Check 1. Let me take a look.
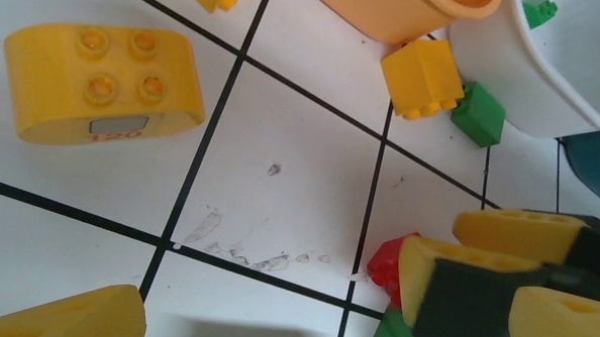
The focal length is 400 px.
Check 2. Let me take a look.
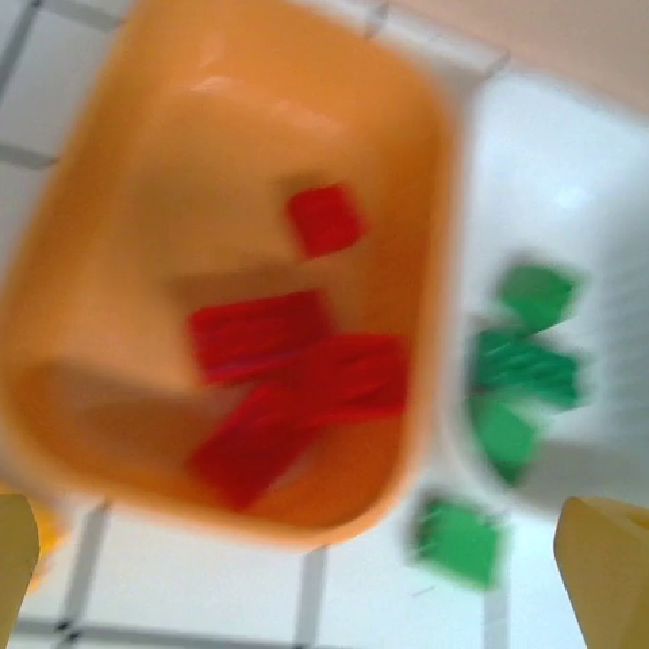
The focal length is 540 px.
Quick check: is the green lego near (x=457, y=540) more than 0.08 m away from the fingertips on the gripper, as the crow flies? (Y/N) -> Y.
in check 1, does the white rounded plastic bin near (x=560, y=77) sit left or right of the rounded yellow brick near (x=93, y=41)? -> right
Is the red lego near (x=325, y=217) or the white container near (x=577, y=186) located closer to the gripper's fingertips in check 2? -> red lego
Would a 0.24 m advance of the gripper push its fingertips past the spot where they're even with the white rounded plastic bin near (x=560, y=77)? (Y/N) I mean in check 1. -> Y.
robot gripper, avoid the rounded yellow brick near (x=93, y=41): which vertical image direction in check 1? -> down
